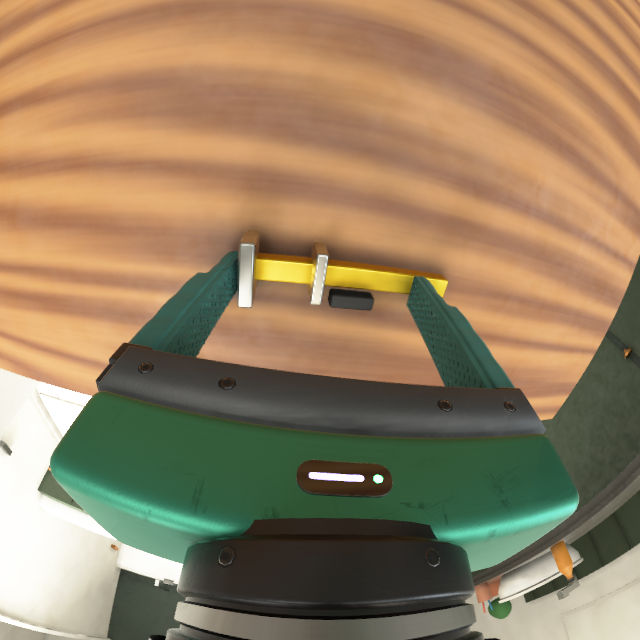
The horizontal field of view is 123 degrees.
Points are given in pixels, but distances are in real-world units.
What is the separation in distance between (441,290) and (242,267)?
0.14 meters

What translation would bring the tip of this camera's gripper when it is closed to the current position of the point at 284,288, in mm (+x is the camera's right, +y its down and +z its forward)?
(-32, 6, 13)

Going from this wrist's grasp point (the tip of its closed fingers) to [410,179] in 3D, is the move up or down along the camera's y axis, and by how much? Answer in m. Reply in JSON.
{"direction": "up", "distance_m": 0.067}

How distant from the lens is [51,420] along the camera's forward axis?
148.0cm

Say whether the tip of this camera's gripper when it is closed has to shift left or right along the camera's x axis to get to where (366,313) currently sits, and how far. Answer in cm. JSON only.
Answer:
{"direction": "right", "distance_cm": 3.1}

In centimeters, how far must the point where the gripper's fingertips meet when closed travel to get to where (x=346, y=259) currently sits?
2.0

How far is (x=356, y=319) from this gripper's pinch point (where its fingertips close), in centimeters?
4.7

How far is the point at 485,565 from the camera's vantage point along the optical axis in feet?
0.20

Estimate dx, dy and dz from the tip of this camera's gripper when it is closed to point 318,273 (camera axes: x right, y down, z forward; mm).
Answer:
(-6, 0, -22)

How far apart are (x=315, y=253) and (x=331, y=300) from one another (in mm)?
32

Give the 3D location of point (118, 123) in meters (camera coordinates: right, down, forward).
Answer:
(-0.142, -0.139, 0.144)

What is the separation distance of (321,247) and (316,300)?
35mm

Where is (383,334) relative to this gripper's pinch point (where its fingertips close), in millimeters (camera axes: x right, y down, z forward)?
(47, 41, 38)

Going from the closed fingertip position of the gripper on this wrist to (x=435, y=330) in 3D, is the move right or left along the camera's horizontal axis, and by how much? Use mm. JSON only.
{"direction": "right", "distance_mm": 59}

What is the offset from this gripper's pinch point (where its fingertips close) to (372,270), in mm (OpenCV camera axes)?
(30, -4, -8)

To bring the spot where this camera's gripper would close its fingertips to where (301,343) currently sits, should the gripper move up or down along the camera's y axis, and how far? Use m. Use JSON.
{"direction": "down", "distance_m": 0.048}

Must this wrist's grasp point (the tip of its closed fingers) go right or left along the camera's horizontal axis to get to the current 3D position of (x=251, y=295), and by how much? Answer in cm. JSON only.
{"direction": "left", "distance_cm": 4.8}

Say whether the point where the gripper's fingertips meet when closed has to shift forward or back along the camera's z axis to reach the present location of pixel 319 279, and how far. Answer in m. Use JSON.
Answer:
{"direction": "back", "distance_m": 0.020}

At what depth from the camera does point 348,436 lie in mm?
63

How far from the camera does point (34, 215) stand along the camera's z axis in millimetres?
165
